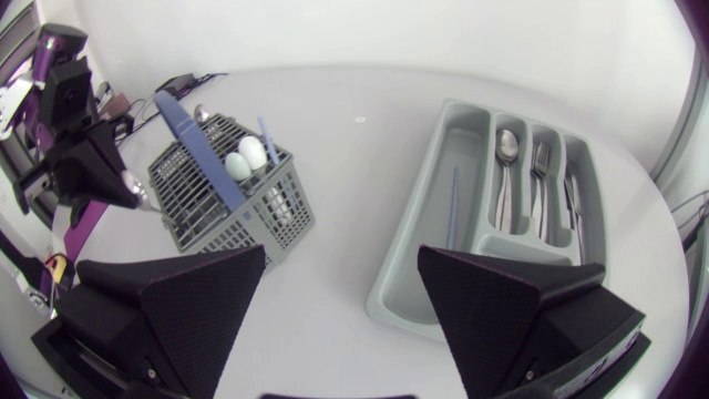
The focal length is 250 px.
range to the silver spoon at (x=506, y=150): 33.9 centimetres
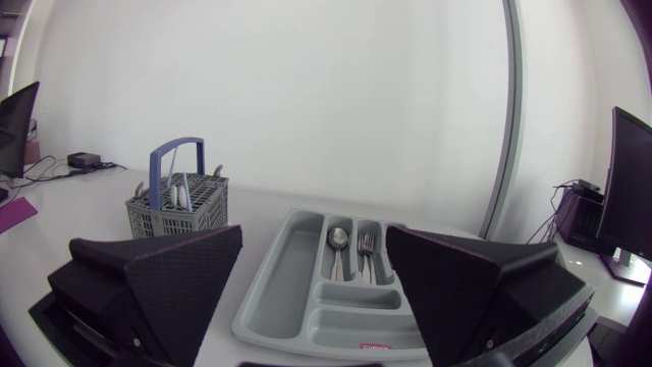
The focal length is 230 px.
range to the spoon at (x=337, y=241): 48.9 centimetres
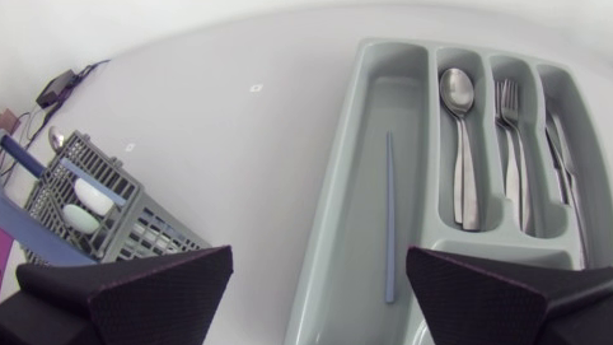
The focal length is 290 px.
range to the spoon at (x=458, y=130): 27.8 centimetres
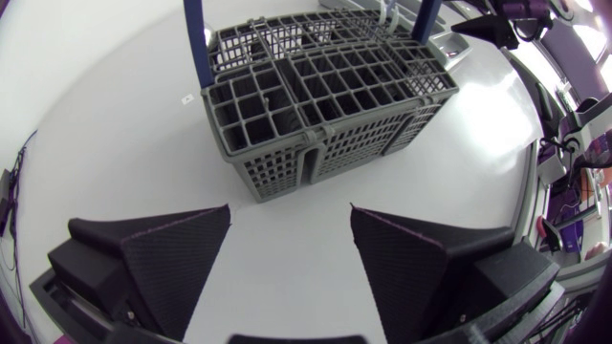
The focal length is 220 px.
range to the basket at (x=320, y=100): 14.2 centimetres
